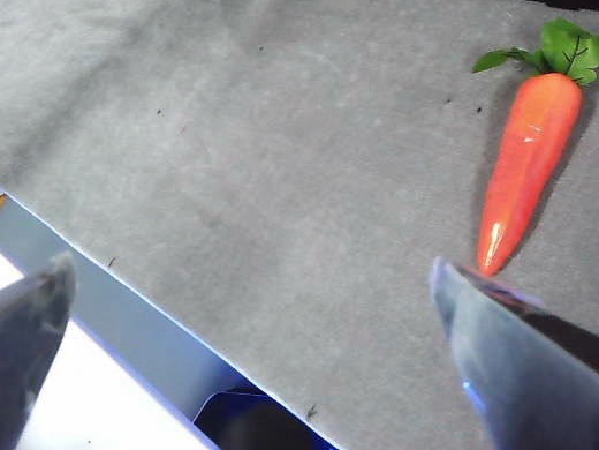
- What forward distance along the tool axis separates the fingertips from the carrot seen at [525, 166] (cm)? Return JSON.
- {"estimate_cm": 19.4}
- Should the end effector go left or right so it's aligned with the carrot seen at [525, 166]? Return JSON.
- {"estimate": "right"}
